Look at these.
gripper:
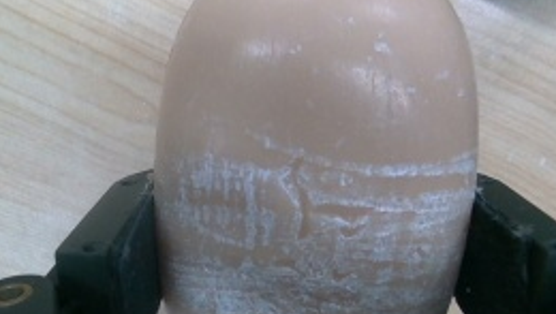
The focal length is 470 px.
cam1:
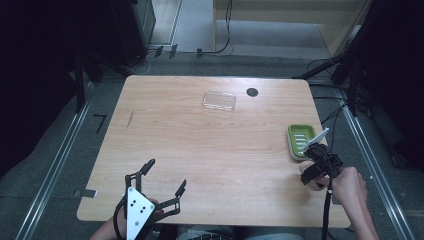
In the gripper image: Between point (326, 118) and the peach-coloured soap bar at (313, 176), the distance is 9 mm.
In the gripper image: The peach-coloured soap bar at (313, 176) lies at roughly 69 mm from the camera.
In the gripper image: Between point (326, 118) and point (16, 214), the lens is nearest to point (326, 118).
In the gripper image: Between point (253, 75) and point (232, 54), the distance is 4 mm.
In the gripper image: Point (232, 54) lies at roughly 68 mm from the camera.
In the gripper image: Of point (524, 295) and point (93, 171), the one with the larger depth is point (93, 171).
